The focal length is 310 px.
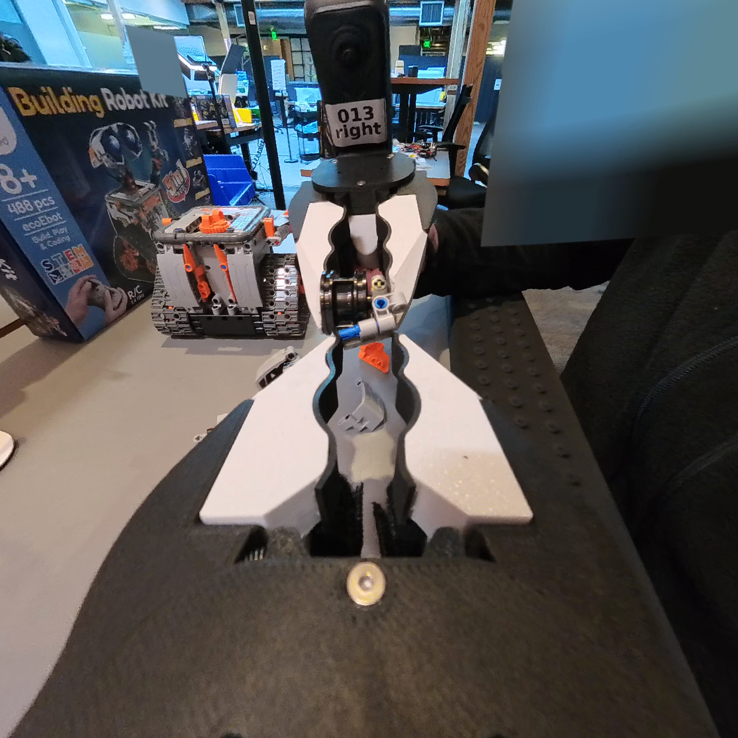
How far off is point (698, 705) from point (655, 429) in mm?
126

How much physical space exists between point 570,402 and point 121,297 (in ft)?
1.64

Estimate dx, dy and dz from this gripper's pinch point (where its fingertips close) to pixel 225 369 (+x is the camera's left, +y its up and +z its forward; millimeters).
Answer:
(146, -16, 163)

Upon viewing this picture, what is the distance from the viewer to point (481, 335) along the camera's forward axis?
332 millimetres

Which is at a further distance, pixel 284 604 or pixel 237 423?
pixel 237 423

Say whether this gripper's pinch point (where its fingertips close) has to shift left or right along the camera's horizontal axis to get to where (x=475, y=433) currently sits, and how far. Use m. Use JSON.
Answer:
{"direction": "right", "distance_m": 0.028}

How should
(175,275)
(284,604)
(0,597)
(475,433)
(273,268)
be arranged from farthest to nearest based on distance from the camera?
(273,268) → (175,275) → (0,597) → (475,433) → (284,604)

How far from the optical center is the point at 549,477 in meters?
0.07

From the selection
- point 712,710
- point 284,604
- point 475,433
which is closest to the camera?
point 284,604

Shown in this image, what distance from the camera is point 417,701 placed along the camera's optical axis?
3.8 centimetres

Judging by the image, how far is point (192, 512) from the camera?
0.208ft

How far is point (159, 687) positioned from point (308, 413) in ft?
0.19

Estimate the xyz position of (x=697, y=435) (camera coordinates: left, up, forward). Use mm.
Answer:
(-177, -36, 167)

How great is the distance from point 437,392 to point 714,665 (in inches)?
7.77

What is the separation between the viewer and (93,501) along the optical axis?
0.21 meters

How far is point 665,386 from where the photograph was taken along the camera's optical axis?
0.629 ft

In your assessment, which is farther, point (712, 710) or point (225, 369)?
point (225, 369)

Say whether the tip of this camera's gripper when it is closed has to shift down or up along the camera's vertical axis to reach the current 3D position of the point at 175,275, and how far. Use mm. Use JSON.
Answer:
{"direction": "up", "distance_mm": 73}

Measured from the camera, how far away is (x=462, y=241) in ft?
1.11

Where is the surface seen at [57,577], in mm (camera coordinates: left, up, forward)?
(181, -121, 180)

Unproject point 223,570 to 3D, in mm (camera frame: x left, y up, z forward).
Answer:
(26, -35, 54)

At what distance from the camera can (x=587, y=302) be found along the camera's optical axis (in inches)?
76.80

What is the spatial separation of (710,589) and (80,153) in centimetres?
57.8

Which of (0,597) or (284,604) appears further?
(0,597)

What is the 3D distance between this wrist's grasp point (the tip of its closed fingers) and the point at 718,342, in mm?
197

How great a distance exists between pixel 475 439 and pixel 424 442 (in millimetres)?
13

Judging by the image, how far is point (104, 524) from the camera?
203 millimetres
